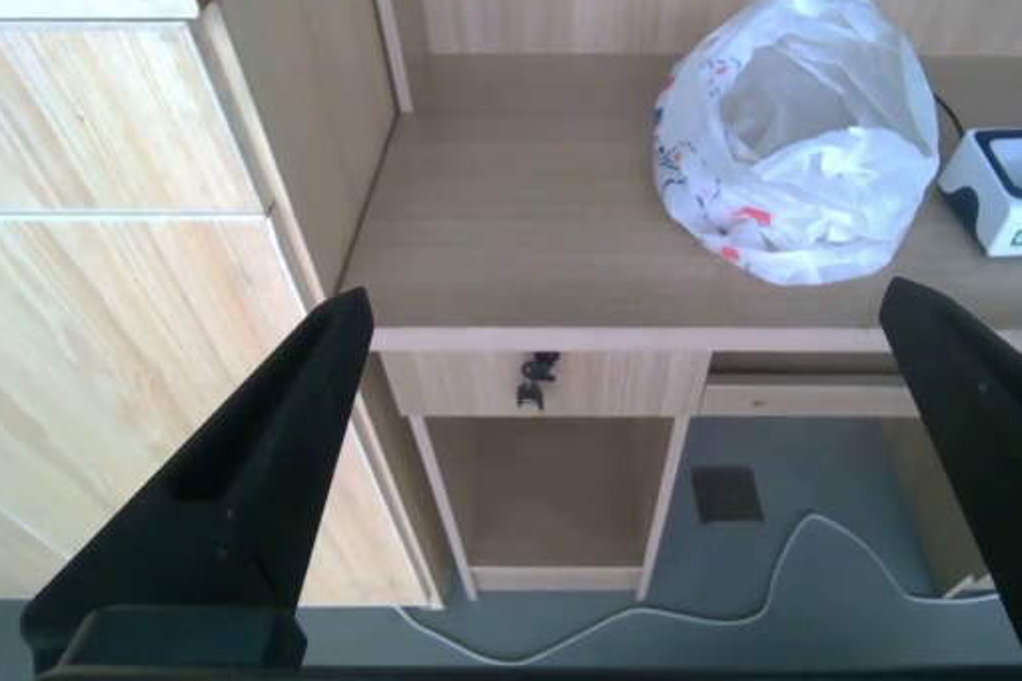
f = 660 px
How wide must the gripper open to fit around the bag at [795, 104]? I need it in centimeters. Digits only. 25.2
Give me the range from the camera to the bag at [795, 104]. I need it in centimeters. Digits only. 70.0
